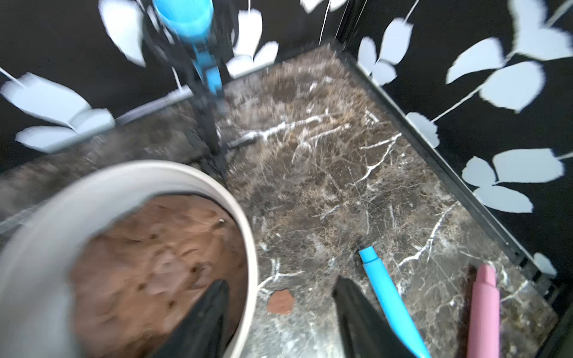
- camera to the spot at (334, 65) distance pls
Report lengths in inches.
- 20.8 inches
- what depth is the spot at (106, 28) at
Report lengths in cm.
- 29.6 centimetres
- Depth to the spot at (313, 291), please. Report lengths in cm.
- 33.1 centimetres
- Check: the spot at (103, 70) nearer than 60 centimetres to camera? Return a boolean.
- true
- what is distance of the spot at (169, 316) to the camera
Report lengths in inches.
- 8.1 inches
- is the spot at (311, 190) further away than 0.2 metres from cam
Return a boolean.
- true
